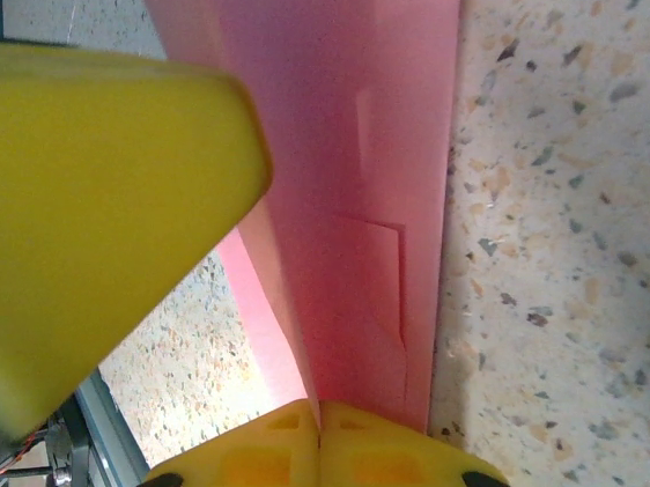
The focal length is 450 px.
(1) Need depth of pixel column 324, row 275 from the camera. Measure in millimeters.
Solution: approximately 92 mm
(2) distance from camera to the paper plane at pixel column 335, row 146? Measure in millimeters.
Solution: approximately 87 mm
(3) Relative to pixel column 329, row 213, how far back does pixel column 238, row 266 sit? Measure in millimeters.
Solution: approximately 33 mm
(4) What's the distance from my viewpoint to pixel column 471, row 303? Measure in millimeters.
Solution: approximately 72 mm
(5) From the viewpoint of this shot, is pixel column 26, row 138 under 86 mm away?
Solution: yes
